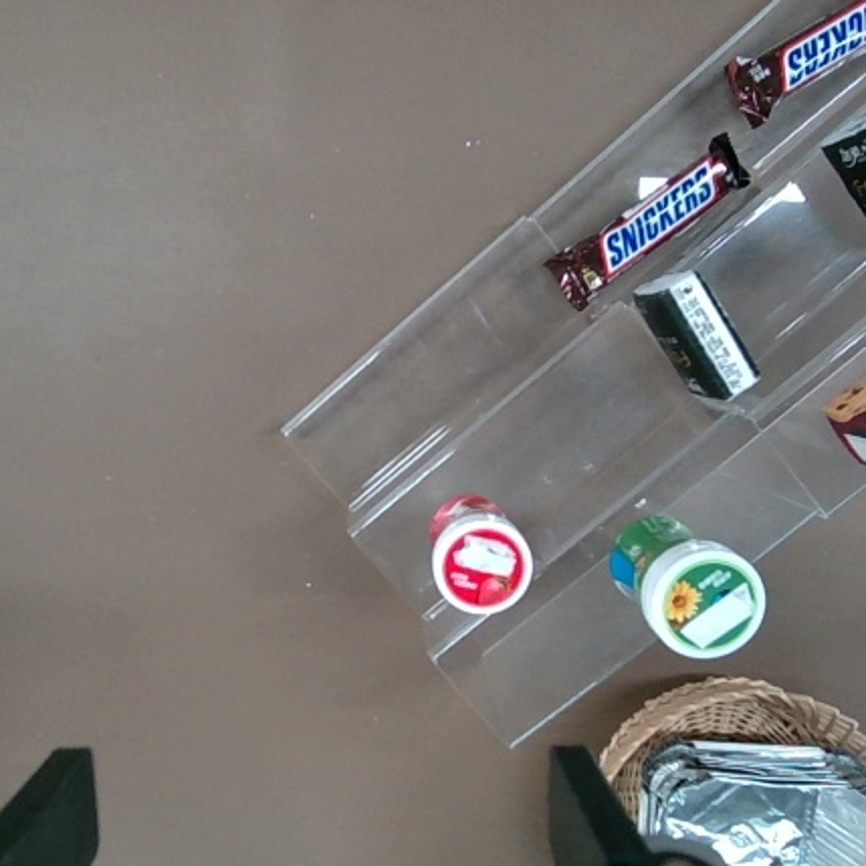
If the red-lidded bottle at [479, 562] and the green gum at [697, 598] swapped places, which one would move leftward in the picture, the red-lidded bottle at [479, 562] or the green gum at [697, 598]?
The green gum.
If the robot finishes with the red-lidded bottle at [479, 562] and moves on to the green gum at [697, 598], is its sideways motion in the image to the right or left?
Right.
